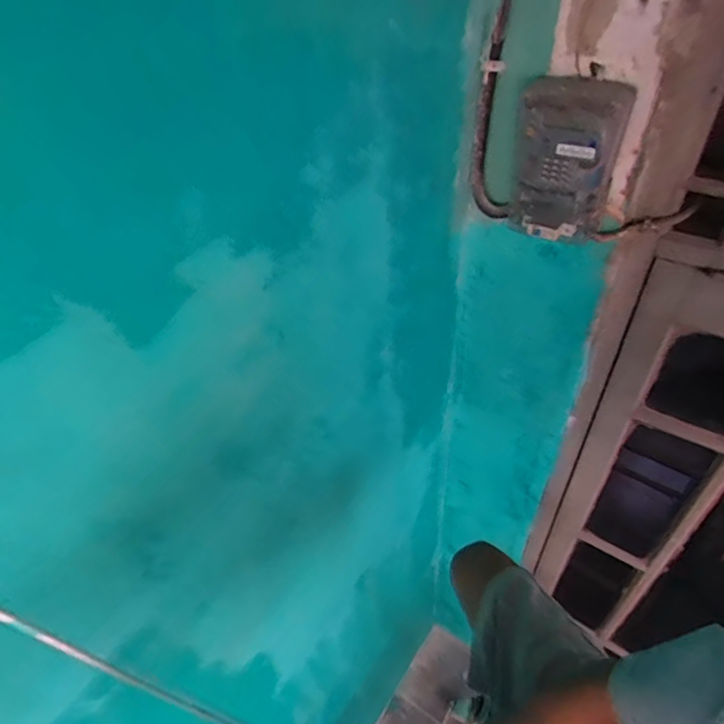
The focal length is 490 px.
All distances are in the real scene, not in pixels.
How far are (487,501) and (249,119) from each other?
1177 millimetres

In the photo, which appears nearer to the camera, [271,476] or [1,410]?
[1,410]

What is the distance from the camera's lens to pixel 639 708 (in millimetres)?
347

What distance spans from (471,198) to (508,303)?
8.85 inches

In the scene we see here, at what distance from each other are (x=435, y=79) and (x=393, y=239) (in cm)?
22.3

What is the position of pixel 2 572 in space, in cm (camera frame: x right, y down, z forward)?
(-31.2, 18.3, 42.5)

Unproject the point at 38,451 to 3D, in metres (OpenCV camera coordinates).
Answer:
(-0.268, 0.075, 0.405)

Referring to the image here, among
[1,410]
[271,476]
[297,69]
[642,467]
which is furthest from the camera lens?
[642,467]

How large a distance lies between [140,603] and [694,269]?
2.876 feet

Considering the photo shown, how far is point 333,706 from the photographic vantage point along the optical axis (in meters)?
1.322

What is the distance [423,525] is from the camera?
1.648 meters

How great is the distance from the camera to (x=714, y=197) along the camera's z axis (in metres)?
0.659

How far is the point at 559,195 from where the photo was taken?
705 mm

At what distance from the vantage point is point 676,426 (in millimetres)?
903

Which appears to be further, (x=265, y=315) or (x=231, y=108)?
(x=265, y=315)

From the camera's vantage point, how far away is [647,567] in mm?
1148

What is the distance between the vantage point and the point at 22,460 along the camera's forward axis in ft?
1.303

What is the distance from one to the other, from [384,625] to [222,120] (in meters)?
1.427

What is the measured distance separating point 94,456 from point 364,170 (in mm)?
437

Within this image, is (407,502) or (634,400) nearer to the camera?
(634,400)

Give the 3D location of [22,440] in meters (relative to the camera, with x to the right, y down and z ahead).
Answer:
(-0.271, 0.062, 0.390)

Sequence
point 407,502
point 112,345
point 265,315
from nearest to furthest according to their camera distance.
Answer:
point 112,345 < point 265,315 < point 407,502

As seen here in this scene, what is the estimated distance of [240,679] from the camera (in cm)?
86.8
